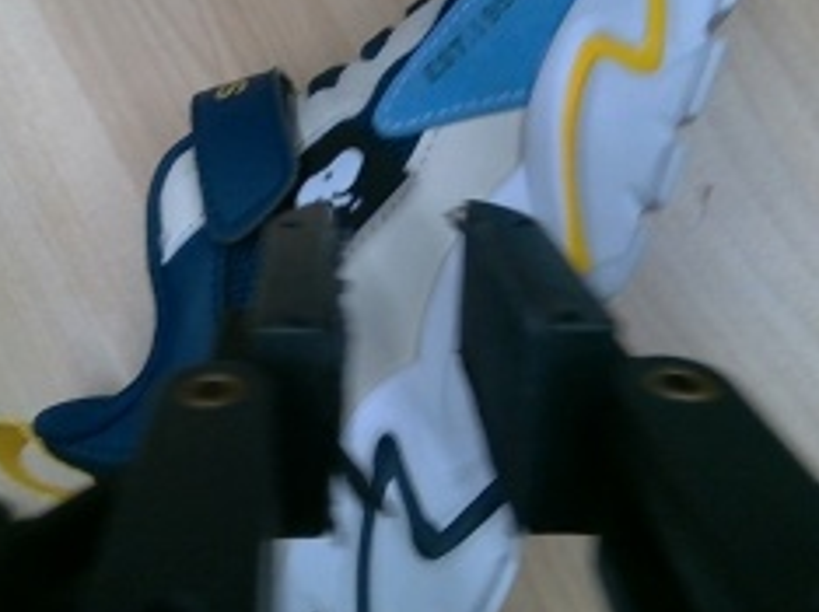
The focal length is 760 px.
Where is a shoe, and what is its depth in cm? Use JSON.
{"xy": [519, 103], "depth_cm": 13.5}
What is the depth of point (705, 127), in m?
0.215
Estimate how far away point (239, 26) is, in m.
0.228
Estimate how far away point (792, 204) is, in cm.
21.0
